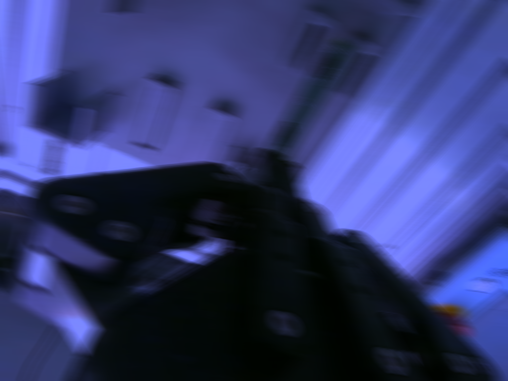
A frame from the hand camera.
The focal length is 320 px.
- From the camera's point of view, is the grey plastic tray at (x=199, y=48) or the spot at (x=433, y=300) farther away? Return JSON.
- {"answer": "spot at (x=433, y=300)"}
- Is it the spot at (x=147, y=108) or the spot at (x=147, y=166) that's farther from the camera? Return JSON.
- {"answer": "spot at (x=147, y=166)"}
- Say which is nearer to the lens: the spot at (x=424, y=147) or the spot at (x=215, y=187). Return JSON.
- {"answer": "spot at (x=215, y=187)"}
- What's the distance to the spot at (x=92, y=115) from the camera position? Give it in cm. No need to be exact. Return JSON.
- {"answer_cm": 21}
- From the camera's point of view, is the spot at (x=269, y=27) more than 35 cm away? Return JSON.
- {"answer": false}
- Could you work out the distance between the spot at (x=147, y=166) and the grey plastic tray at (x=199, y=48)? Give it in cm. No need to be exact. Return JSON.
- {"answer_cm": 11}
